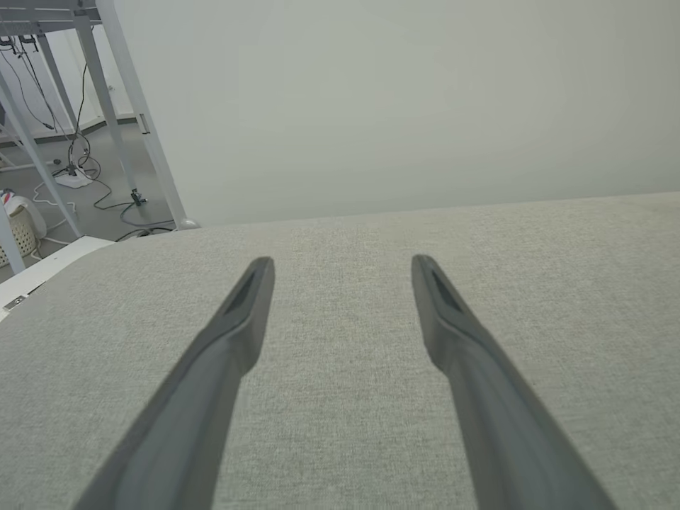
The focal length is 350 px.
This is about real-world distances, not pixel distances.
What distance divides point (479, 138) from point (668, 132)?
0.937 ft

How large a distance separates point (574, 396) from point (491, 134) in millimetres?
442

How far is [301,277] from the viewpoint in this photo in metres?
0.287

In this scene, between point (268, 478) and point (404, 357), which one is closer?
point (268, 478)

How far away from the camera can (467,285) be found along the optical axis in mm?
262

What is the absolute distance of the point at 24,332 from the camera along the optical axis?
0.271 m

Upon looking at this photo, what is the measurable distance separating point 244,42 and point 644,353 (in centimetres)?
54.5

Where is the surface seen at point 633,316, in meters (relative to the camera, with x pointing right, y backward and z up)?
(0.190, -0.225, -0.040)

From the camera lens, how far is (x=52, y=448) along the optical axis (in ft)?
0.600

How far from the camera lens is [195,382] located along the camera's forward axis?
68 mm

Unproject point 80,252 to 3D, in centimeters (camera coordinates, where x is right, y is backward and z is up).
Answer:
(-55.4, -70.5, 0.5)

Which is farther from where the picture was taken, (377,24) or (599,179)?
(599,179)

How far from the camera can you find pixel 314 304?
0.258 m

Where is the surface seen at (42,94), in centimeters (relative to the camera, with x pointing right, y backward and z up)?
(-153.0, -163.7, 82.6)

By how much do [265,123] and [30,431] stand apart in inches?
18.36

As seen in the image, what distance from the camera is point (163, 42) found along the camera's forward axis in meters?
0.470

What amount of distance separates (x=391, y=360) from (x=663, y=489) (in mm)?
133

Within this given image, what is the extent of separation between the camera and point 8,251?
78.6 cm

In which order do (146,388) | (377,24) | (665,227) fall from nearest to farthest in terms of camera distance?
1. (146,388)
2. (665,227)
3. (377,24)

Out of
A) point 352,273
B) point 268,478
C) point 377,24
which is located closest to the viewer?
point 268,478

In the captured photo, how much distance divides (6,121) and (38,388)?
7.887 ft

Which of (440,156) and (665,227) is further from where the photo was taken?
(440,156)

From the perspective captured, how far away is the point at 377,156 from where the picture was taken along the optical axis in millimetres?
555
